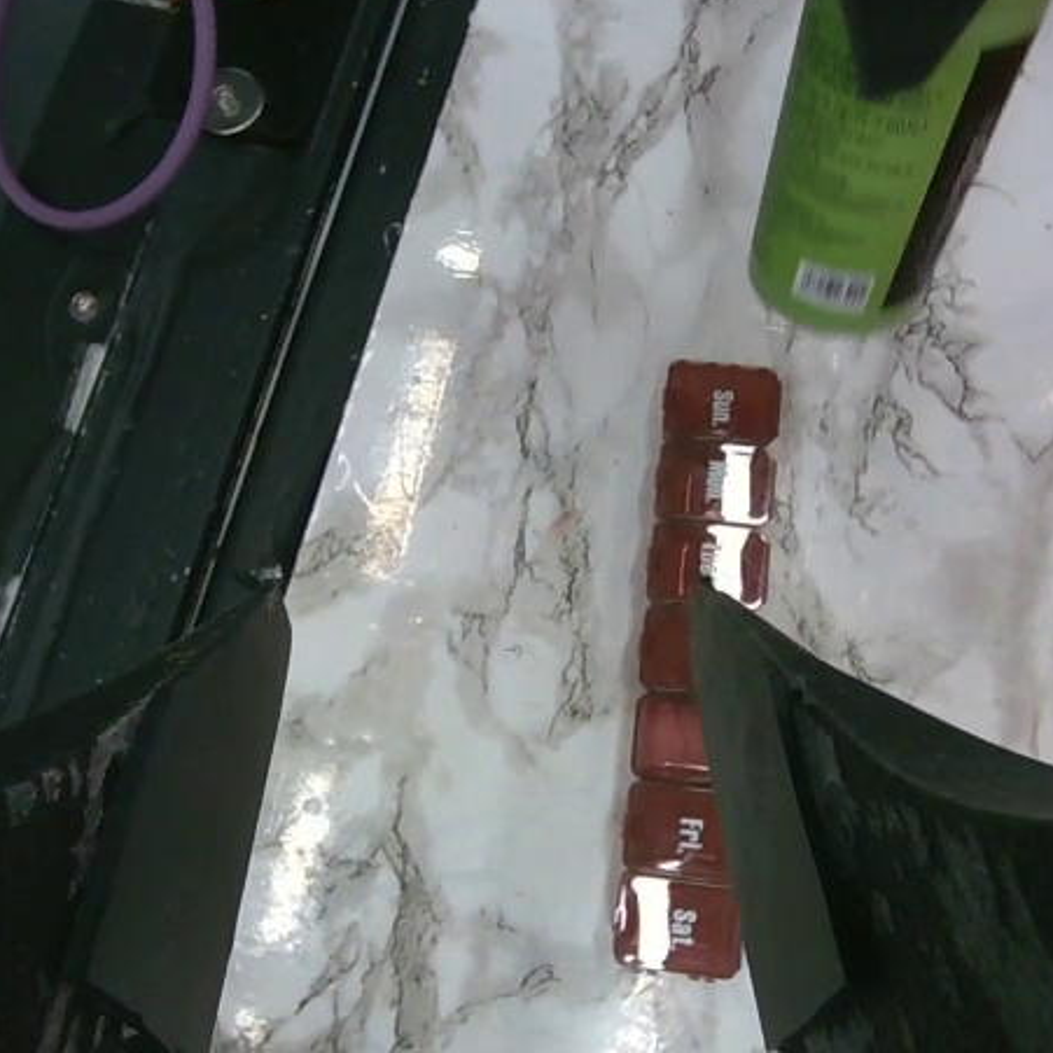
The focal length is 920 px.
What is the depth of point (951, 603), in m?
0.320
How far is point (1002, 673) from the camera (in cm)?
31.5
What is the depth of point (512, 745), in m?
0.320
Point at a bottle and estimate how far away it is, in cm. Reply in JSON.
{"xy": [872, 176], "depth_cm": 21.2}
